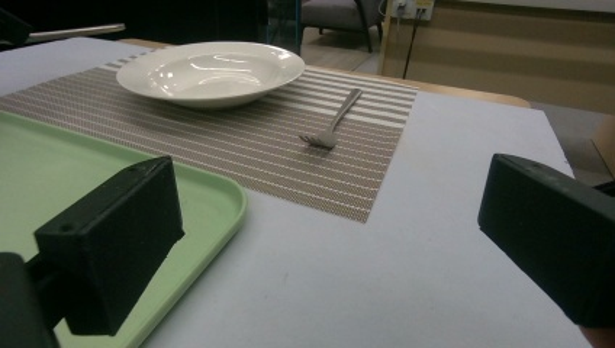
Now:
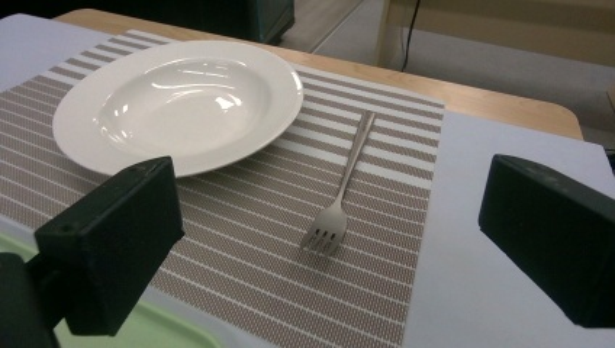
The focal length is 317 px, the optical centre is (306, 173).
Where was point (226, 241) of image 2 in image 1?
[242, 148]
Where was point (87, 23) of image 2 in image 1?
[132, 44]
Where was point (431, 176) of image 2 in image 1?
[404, 122]
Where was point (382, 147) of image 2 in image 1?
[366, 107]
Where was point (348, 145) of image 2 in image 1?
[339, 105]
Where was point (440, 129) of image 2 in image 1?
[413, 99]
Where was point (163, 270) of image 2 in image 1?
[189, 160]
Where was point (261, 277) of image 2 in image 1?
[268, 166]
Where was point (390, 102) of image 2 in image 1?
[375, 85]
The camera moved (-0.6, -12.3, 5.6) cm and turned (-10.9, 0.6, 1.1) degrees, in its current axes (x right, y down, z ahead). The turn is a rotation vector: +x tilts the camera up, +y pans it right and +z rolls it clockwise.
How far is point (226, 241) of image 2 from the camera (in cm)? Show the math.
In image 1: (242, 148)
Lens distortion: small
Without the rotation = (242, 148) rotated by (10.9, -0.6, -1.1) degrees = (235, 87)
Shift in y = 87 - 241 = -154 px
Pixels from centre = 87 - 173 = -86 px
Depth = (focal length · move down - pixels from centre · move ahead) / shift = (317 · (-12.3) - (-86) · 5.6) / (-154) = (-3899.1 - (-481.6)) / (-154) = -3417.5 / (-154) = 22.2 cm
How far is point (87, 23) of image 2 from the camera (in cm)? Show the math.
In image 1: (132, 44)
Lens distortion: small
Without the rotation = (132, 44) rotated by (10.9, -0.6, -1.1) degrees = (106, -30)
Shift in y = -30 - 23 = -53 px
Pixels from centre = -30 - 173 = -203 px
Depth = (focal length · move down - pixels from centre · move ahead) / shift = (317 · (-12.3) - (-203) · 5.6) / (-53) = (-3899.1 - (-1136.8)) / (-53) = -2762.3 / (-53) = 52.1 cm
